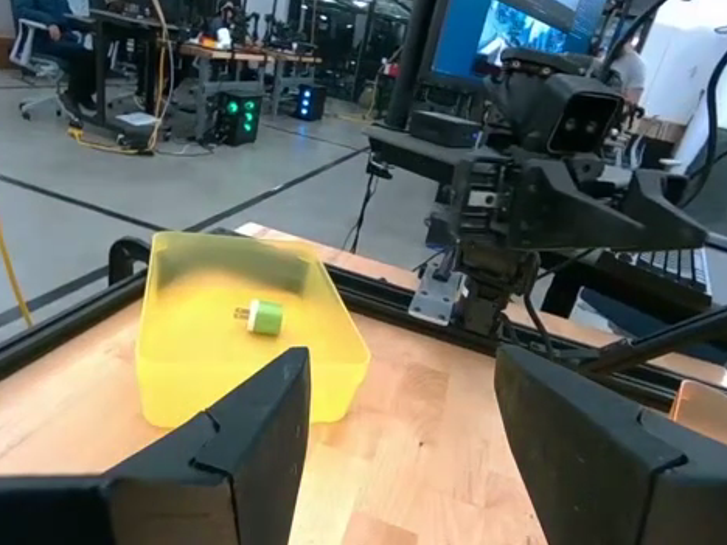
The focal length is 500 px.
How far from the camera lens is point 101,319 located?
49.5cm

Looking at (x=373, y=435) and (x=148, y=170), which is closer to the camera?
(x=373, y=435)

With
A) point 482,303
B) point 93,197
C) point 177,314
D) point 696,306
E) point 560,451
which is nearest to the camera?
point 560,451

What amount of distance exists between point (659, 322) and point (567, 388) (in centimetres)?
76.5

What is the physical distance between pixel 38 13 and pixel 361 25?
110.54 inches

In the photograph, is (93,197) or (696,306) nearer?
(696,306)

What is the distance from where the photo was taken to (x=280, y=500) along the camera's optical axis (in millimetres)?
80

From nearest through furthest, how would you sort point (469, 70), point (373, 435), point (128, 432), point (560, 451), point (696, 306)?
point (560, 451)
point (128, 432)
point (373, 435)
point (696, 306)
point (469, 70)

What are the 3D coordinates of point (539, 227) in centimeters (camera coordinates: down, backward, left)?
(-2.9, -32.6, -11.3)

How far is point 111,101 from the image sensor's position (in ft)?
13.24

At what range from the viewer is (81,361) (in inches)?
17.21

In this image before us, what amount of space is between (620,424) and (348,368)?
1.134 feet

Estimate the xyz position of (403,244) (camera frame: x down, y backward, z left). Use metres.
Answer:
(-0.168, -3.062, -0.238)

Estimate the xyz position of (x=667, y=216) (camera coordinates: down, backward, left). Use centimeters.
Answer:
(-3.4, -30.8, -18.5)

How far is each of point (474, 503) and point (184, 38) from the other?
14.421 ft

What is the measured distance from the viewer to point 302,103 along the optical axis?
17.645 feet

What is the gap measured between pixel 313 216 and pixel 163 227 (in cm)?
96.9

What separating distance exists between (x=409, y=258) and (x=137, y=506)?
2853mm

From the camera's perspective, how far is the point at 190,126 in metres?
4.36

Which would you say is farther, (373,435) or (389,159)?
(389,159)

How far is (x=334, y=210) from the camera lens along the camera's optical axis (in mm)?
3520

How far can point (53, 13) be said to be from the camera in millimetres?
3733

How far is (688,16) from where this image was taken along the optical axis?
13.777 ft
